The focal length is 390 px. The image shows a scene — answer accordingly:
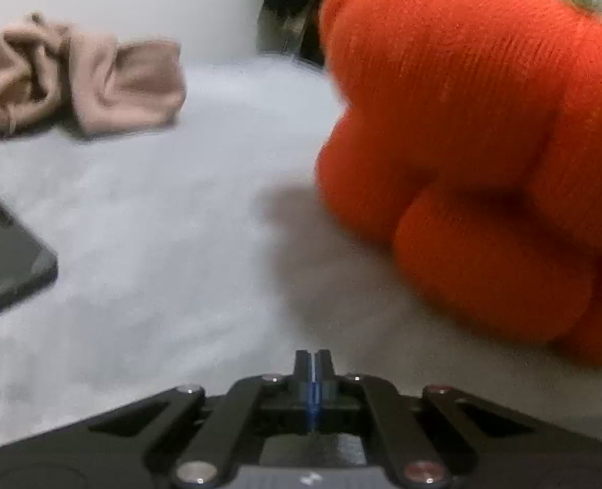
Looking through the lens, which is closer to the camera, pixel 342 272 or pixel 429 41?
pixel 429 41

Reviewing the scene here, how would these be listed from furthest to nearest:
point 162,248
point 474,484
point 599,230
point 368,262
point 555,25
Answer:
point 368,262
point 162,248
point 599,230
point 555,25
point 474,484

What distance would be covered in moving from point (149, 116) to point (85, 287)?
0.964 ft

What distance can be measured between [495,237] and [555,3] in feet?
0.425

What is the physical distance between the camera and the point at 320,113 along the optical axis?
697mm

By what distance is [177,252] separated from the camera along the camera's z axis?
22.4 cm

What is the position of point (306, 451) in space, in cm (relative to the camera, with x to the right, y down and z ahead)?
(0.2, 7.7, 13.2)

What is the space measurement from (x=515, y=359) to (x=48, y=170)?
379 millimetres

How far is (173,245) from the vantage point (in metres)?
0.229

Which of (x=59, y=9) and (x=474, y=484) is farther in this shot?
(x=59, y=9)

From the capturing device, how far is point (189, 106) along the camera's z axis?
0.539m

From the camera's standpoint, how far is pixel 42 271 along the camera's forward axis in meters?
0.169

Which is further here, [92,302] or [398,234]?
[398,234]

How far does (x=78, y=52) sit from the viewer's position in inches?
13.38

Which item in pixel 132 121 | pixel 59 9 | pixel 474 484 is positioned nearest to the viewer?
pixel 474 484

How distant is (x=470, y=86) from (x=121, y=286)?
0.609ft

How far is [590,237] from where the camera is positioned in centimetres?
14.5

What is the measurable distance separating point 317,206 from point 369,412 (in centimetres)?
25.1

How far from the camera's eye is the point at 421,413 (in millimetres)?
86

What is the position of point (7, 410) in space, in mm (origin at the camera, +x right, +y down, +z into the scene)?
(-113, 61, 107)

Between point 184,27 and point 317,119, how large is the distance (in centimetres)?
134.6

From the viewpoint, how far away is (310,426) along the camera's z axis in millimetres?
93

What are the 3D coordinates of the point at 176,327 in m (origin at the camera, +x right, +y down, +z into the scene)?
(-0.058, 0.038, 0.173)
